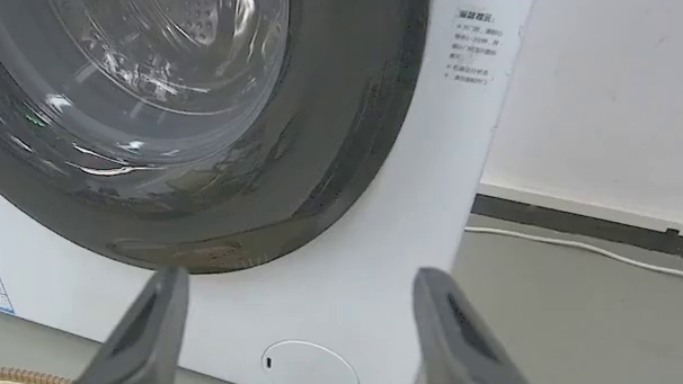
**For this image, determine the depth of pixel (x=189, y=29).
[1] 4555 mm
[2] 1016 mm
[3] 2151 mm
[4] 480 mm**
[4]

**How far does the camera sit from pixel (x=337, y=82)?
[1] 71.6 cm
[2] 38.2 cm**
[2]

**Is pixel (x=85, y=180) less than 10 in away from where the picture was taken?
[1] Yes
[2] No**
[2]

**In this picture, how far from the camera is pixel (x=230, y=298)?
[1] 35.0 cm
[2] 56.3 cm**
[2]

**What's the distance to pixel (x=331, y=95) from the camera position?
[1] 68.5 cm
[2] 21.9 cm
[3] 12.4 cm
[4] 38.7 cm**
[4]

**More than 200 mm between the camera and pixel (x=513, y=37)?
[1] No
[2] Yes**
[2]

